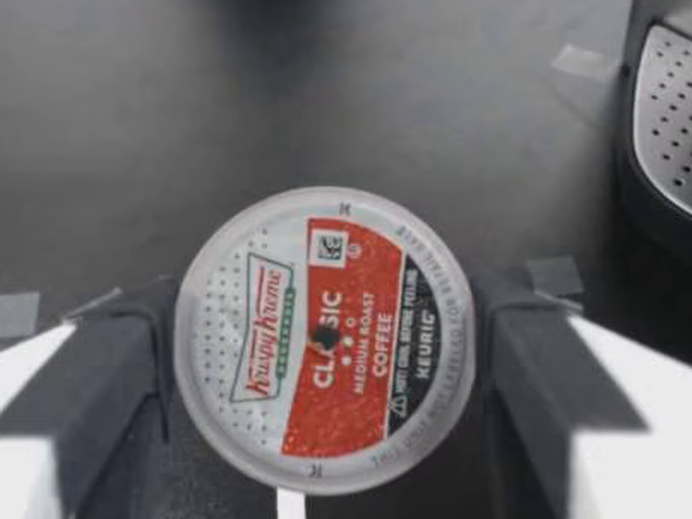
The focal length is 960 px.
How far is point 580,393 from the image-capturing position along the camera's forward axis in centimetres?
7.9

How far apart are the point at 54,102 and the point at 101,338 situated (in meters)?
0.380

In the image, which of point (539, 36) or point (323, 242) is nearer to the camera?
point (323, 242)

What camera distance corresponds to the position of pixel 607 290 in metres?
0.375

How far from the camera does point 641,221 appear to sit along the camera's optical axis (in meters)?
0.378

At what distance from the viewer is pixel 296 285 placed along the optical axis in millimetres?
119

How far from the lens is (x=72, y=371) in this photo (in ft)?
0.280

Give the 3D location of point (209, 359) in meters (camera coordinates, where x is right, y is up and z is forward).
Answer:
(-0.017, -0.012, 0.118)

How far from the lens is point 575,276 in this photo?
38.0 centimetres

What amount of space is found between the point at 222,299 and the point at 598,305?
0.276 metres

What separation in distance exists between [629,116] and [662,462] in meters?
0.345

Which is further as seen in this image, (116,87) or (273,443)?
(116,87)

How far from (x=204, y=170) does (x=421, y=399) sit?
316 millimetres

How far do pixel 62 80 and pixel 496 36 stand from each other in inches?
8.35

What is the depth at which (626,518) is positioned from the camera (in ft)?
0.204

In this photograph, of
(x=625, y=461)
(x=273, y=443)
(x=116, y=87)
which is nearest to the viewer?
(x=625, y=461)

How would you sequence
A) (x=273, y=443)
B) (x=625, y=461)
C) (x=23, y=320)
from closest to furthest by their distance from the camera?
(x=625, y=461), (x=273, y=443), (x=23, y=320)

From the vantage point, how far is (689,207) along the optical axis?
1.169ft

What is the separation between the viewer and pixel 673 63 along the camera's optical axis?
0.412m

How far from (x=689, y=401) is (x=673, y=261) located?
32.4cm

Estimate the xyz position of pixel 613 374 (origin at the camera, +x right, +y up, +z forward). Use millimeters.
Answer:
(23, -10, 84)

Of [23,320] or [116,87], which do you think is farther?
[116,87]

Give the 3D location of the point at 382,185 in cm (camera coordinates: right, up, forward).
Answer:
(1.5, 3.2, 41.3)
